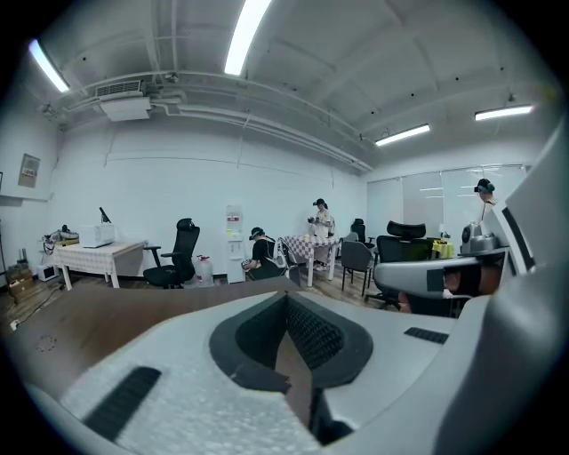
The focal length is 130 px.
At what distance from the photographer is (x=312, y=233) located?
300.4 cm

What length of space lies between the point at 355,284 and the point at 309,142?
282.0 cm

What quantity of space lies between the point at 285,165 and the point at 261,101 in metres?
1.347

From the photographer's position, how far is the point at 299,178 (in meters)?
2.900

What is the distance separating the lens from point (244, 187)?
2.338m

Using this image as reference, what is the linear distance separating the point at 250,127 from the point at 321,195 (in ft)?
7.068

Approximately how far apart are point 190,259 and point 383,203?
4.539 m

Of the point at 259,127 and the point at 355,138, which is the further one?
the point at 355,138

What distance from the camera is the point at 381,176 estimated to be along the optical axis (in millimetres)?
3303

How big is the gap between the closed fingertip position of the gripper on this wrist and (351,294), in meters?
2.149

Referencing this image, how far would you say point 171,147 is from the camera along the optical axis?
172.1 cm

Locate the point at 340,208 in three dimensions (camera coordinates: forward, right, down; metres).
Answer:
(3.549, 1.554, -0.462)

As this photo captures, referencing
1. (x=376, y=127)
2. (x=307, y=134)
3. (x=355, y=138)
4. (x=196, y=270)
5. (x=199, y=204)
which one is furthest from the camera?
(x=355, y=138)

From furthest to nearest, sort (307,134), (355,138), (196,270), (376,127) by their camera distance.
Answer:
(355,138) → (376,127) → (307,134) → (196,270)

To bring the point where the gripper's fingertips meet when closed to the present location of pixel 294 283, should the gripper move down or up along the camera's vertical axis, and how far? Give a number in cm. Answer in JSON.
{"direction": "down", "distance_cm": 25.7}

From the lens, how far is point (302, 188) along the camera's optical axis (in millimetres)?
2940

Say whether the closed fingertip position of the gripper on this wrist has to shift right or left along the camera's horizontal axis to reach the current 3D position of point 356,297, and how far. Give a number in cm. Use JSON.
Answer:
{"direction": "right", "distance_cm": 104.1}

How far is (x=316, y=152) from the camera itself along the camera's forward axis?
10.361ft

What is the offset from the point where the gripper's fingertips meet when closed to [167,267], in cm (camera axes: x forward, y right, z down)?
(126.1, -149.9, 48.8)

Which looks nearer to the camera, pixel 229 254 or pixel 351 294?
pixel 351 294

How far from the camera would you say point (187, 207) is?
189.9cm

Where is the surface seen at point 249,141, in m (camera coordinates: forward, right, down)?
(2.367, -0.679, -1.646)

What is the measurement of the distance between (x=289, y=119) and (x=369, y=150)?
2.486 metres

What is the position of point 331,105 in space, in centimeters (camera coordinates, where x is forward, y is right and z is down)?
(242.6, 110.3, -279.7)

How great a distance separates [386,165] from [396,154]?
17.68 inches

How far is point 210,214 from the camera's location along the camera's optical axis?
2.071m

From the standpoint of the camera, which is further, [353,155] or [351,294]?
[353,155]
